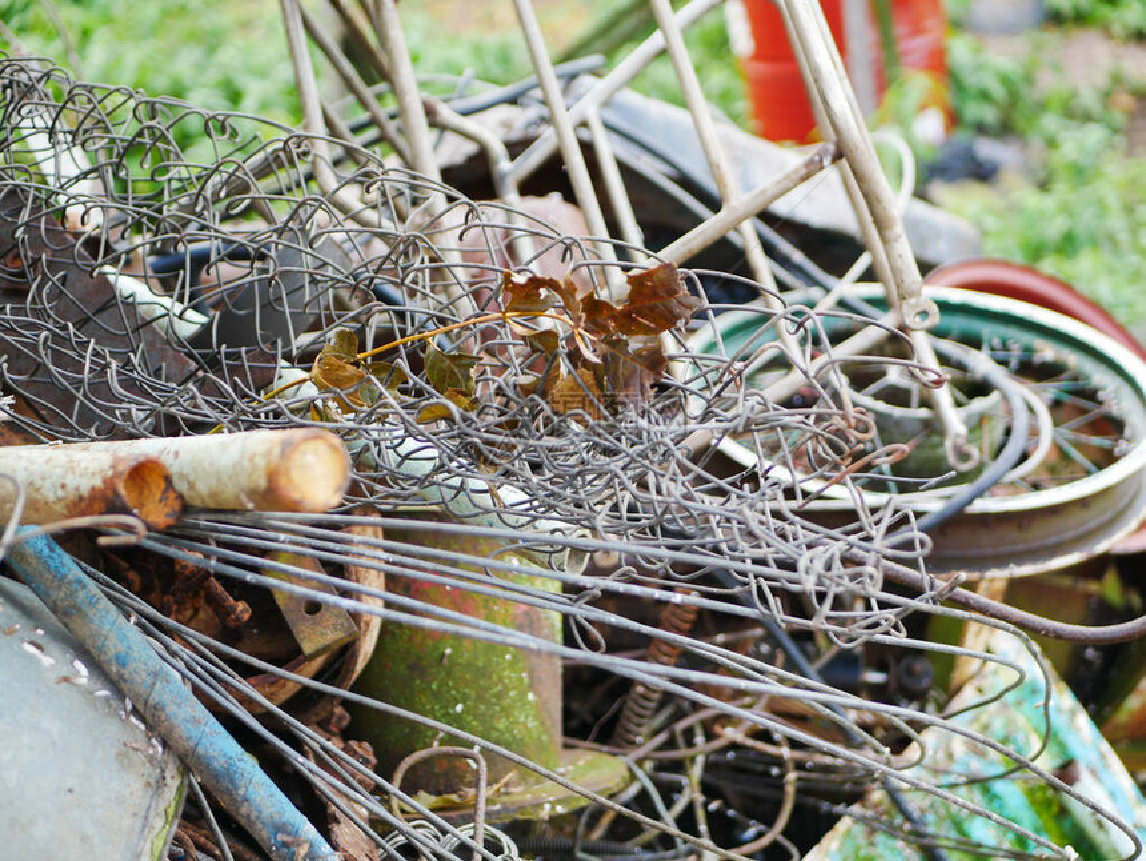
what's the real distance the dried brown leaf seen at 642,305 to pixel 133,709
I need it in millimetres. Number only.
Answer:
422
How much distance separates the camera from the wire spring seen at 658,657? I need it in millimetres. Number only.
Answer:
1471
What is the true 3D distance from the withered leaf cluster seen at 548,328 to the wire spring seen at 658,657? I need it in millimetres. Number only.
Answer:
413
By what amount is the green metal cylinder seen at 463,673 deeper than pixel 664,445? I need it in millimetres. Number only.
Answer:
236
The withered leaf cluster seen at 548,328 is how far from the camera? I need it in millimetres. Number only.
Answer:
1174
The dried brown leaf seen at 642,305 or the rusty pipe end seen at 308,473, which one's closer?
Answer:
rusty pipe end
